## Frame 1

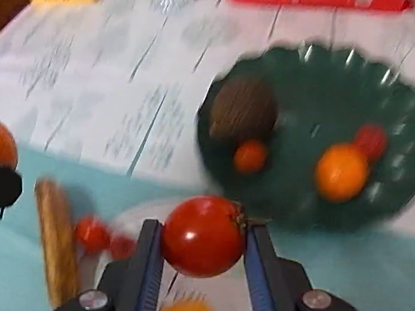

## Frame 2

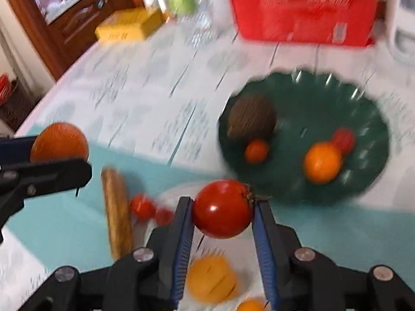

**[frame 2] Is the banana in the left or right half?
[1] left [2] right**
[1]

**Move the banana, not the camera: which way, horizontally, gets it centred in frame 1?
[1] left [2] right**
[2]

